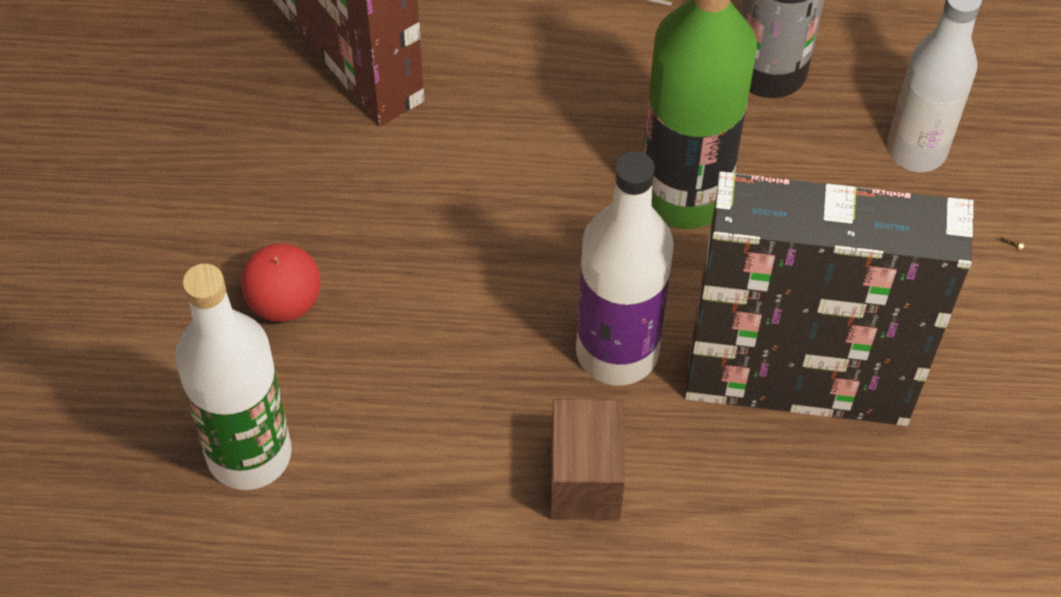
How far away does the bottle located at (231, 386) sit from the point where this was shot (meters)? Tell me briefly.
1.60 m.
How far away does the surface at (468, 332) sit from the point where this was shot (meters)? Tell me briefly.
1.84 m.
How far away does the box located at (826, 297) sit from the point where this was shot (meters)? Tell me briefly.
1.62 m.
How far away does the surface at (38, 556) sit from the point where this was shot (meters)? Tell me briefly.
1.73 m.
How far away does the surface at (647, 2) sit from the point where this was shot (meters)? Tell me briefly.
2.03 m.
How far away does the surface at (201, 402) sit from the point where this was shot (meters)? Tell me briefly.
1.62 m.
